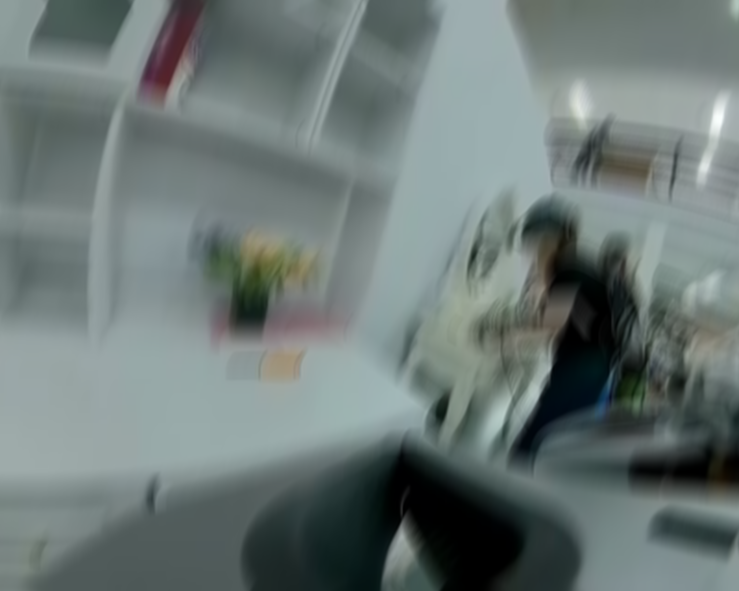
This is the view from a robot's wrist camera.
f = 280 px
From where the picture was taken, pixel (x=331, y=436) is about 462 mm away.
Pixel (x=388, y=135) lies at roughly 850 mm from the camera.
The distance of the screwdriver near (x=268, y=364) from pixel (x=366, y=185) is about 634 mm.
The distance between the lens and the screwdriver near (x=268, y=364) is 632 mm.
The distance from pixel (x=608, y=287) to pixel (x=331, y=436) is 1127 mm.
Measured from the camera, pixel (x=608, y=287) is 870 mm away.
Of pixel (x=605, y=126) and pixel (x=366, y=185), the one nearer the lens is pixel (x=366, y=185).
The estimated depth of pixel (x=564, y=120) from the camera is 3642 mm.
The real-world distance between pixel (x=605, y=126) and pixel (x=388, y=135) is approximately 4839 mm.
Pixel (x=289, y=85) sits 755 mm from the camera.
